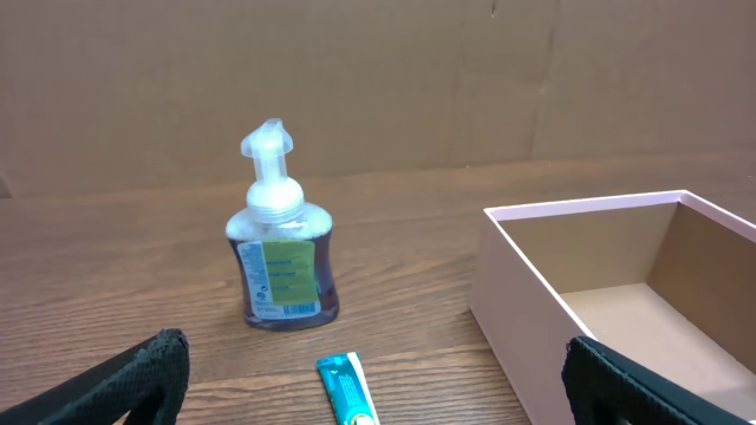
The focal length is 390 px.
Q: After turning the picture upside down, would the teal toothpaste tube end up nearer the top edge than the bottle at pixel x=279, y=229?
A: yes
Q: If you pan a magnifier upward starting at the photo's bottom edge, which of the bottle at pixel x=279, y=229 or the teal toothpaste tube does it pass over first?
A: the teal toothpaste tube
